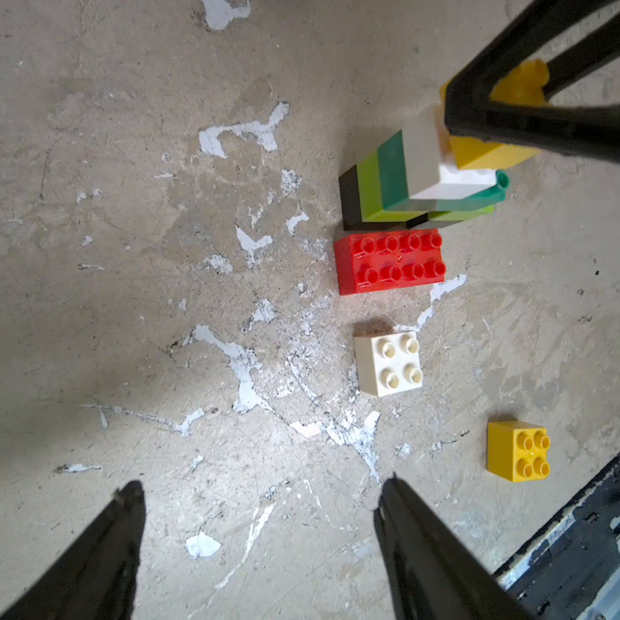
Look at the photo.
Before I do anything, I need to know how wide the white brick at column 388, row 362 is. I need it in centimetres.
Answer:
It's about 3.7 cm across.
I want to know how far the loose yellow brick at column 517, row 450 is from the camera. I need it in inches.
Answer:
Looks like 9.0 in.
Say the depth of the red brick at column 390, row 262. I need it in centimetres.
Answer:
The camera is 20.4 cm from the red brick at column 390, row 262.
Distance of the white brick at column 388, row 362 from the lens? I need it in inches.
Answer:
That's 7.8 in.
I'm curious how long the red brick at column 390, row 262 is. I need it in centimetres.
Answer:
Estimated 6.7 cm.
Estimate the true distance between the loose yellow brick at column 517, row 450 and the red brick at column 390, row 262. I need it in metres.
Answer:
Close to 0.147 m.
